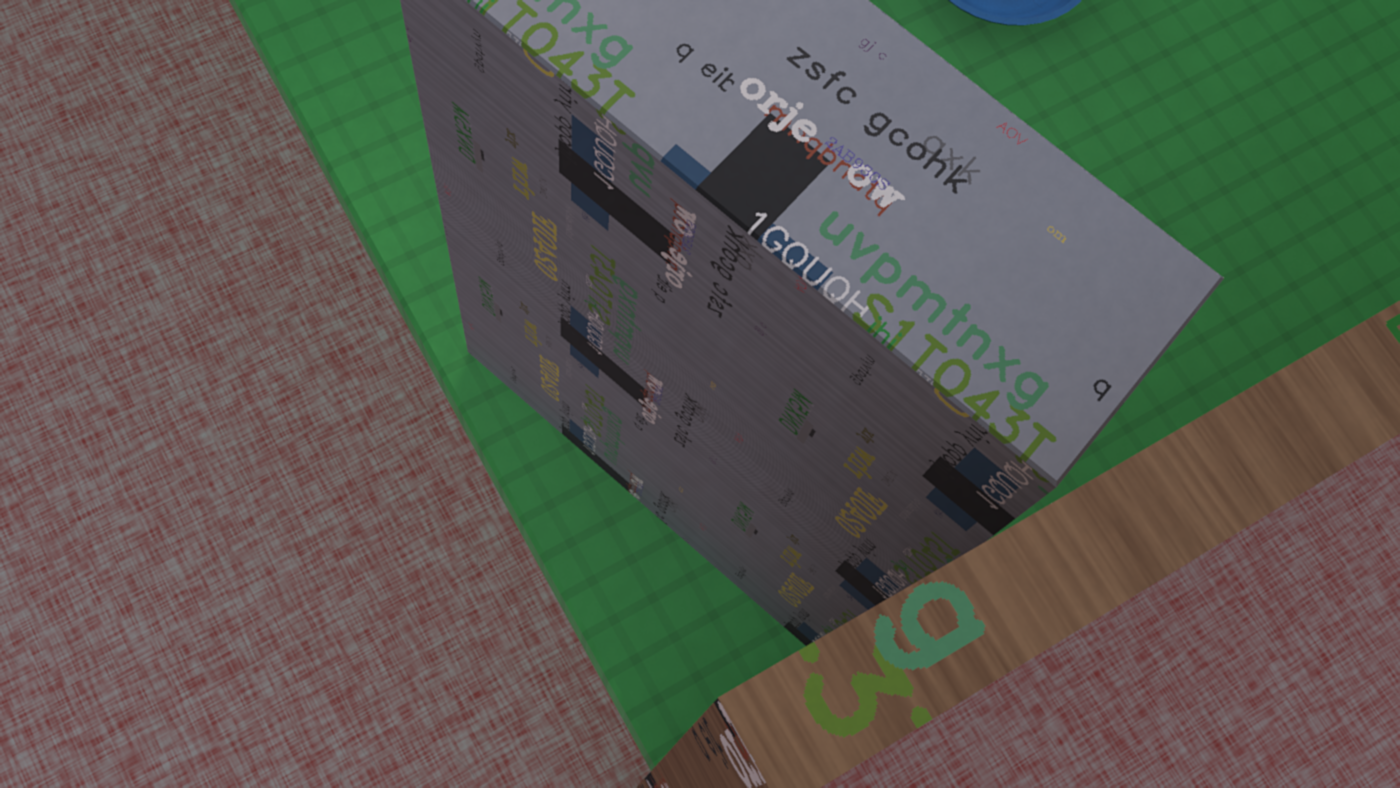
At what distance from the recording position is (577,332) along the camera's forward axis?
42.5 centimetres

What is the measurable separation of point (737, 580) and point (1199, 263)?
0.857 feet

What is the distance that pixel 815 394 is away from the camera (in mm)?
328

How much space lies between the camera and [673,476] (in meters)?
0.473

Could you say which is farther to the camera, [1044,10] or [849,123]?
[1044,10]

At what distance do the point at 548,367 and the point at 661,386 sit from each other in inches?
3.28

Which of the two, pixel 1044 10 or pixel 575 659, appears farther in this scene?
pixel 575 659

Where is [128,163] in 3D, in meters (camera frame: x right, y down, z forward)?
(-0.577, -0.233, 1.442)

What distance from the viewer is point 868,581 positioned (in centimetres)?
40.9

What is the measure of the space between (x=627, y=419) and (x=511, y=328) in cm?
5.2

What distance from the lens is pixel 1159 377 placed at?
1.870 ft

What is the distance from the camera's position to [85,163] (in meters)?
1.438

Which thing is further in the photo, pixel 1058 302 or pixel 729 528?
pixel 729 528

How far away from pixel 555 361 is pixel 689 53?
185 millimetres

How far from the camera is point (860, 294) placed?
0.285 metres

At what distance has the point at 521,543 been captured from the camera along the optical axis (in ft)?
4.450

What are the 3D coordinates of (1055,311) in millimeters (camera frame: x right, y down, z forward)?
(72, -17, 288)
